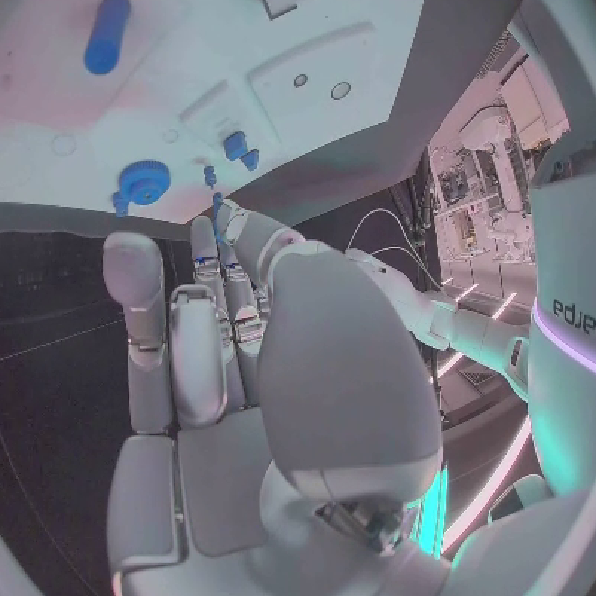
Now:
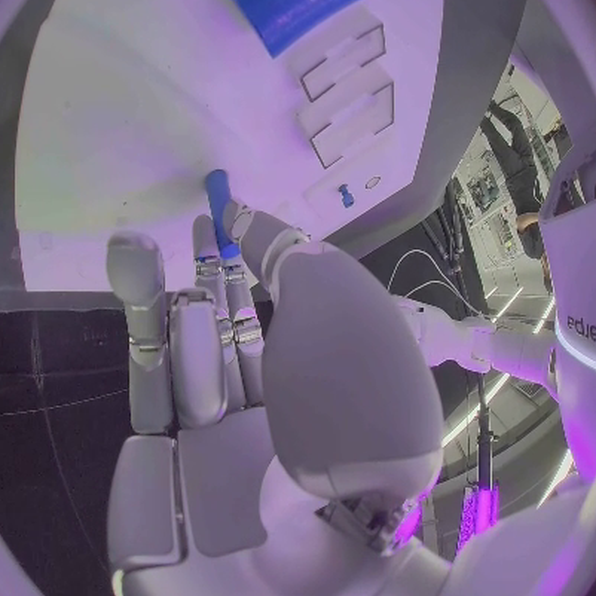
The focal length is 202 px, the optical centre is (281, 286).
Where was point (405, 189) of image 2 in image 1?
[377, 125]
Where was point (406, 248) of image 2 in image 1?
[373, 206]
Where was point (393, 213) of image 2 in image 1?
[361, 159]
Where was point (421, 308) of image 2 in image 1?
[383, 269]
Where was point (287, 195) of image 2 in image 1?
[225, 73]
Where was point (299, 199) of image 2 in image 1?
[242, 85]
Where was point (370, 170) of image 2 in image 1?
[339, 73]
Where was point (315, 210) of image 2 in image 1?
[265, 111]
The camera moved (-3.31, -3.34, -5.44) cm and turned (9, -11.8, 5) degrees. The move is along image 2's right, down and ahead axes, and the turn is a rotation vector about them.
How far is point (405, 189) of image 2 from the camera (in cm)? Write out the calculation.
In image 1: (377, 125)
Lens distortion: too large to triangulate
Depth by eye ≈ 30.7 cm
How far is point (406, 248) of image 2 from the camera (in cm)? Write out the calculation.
In image 1: (373, 206)
Lens distortion: too large to triangulate
Depth by eye ≈ 65.6 cm
